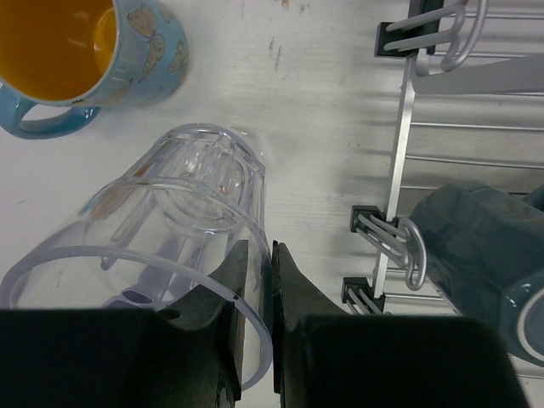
Depth of the point at <146, 344> from the viewer?
(a) 4 centimeters
(b) 1 centimeter
(c) 2 centimeters

a

Distance of the point at <347, 14> from the lens?
(a) 26 centimeters
(b) 12 centimeters

a

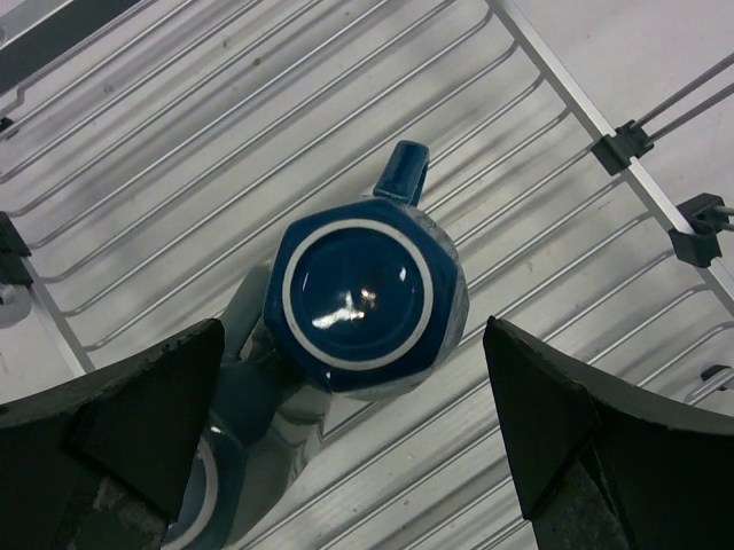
Depth of the point at <170, 256> from the viewer?
(a) 30 centimeters
(b) 15 centimeters
(c) 7 centimeters

a

Distance of the point at <218, 233> from the lens?
(a) 17 centimeters
(b) 30 centimeters

b

